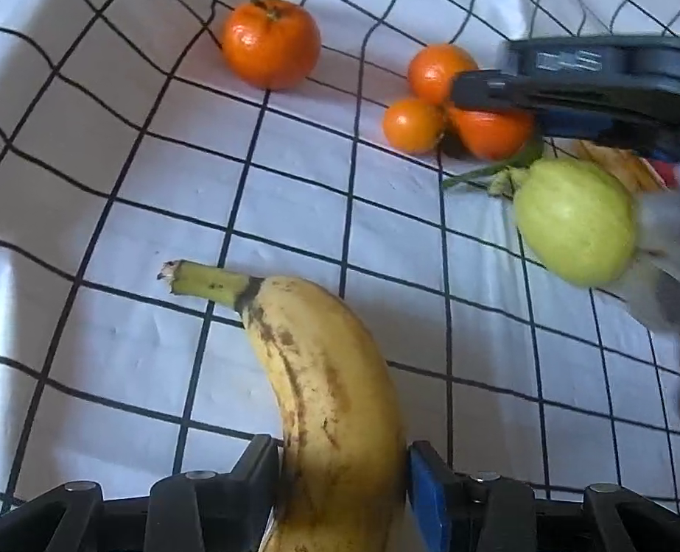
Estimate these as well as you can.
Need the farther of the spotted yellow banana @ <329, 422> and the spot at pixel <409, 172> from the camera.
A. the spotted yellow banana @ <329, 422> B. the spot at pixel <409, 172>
B. the spot at pixel <409, 172>
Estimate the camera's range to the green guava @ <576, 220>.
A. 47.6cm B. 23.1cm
B. 23.1cm
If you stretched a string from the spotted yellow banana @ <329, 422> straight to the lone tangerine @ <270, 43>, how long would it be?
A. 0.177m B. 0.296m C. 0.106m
A. 0.177m
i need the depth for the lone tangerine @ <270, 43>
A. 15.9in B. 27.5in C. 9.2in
C. 9.2in
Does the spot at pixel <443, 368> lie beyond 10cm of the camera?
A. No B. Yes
B. Yes
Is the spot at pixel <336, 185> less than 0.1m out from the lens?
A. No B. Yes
A. No
